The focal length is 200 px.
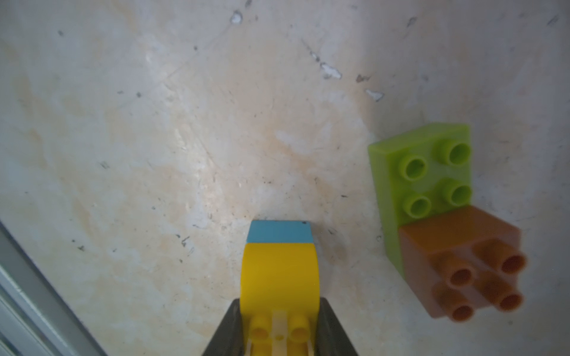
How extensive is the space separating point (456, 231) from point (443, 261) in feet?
0.042

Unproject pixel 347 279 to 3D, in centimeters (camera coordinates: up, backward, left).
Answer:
(-5.3, -12.1, -4.0)

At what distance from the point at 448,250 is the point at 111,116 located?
0.490 ft

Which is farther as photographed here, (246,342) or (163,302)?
(163,302)

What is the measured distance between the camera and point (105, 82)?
0.088 m

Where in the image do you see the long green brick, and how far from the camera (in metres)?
(419, 166), 0.079 metres

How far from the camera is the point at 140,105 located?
91 mm

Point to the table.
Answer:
[155, 138]

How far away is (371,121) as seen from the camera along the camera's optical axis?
0.301ft

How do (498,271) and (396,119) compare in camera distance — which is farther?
(396,119)

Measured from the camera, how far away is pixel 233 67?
8.5cm

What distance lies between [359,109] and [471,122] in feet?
0.170

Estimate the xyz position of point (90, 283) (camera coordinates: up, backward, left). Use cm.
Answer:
(-5.7, -12.6, 12.1)

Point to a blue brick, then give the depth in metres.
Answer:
(279, 232), 0.097 metres

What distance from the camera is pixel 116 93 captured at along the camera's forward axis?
8.9cm

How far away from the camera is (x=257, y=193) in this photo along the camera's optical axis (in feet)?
0.341

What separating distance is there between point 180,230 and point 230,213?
0.031 metres

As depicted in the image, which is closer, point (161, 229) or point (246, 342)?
point (246, 342)

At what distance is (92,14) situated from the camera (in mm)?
80

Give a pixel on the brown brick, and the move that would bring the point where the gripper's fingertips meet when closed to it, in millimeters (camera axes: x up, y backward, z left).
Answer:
[456,244], offset (32, 25, -61)

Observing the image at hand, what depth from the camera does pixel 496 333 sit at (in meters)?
0.134
